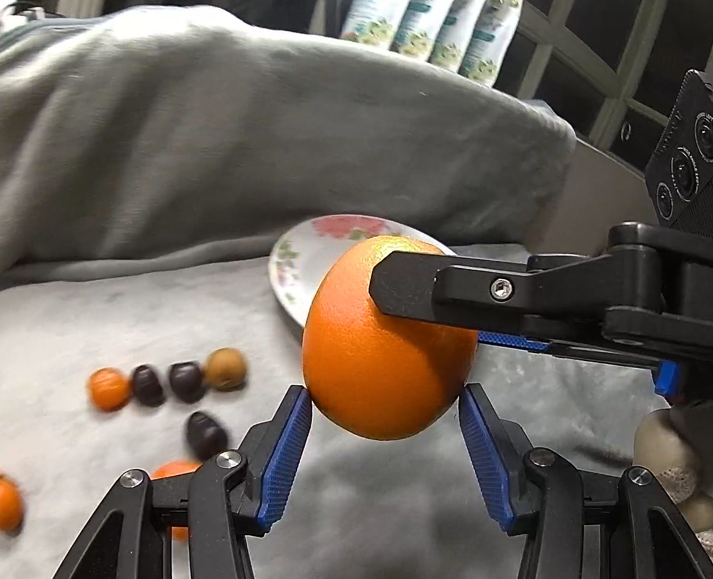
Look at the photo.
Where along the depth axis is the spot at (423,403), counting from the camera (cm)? about 10.2 centimetres
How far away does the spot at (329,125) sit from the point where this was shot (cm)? about 25.7 centimetres
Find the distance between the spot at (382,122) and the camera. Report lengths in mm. about 274 millimetres
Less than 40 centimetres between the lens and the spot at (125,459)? yes
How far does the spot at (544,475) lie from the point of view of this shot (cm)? about 6.1 centimetres
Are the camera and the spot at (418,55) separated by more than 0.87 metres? no
